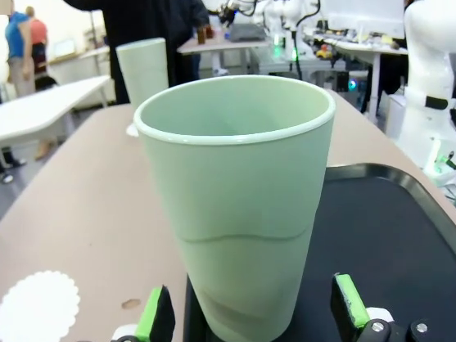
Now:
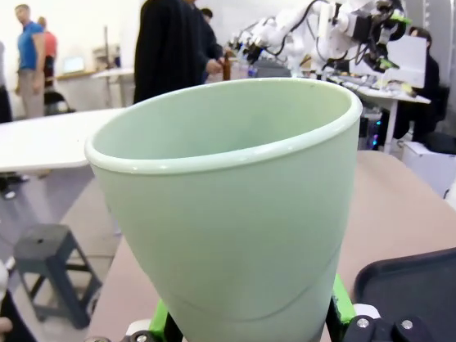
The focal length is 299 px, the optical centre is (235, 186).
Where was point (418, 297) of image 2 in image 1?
hidden
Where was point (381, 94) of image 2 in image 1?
[361, 47]
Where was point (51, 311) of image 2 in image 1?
hidden
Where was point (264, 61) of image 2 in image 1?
[240, 23]
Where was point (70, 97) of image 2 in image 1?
[63, 80]
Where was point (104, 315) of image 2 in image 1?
[2, 227]
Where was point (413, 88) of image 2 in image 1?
[394, 40]
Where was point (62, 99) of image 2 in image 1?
[55, 82]
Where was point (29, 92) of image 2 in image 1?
[20, 78]
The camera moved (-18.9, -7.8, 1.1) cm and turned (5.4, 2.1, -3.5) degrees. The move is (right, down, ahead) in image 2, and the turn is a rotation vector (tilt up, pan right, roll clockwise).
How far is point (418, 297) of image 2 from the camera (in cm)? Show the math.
Same point in image 1: hidden, so can't triangulate
Depth ≈ 30.0 cm
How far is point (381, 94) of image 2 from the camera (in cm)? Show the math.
Same point in image 1: (361, 47)
Lens distortion: too large to triangulate
Depth ≈ 180.9 cm
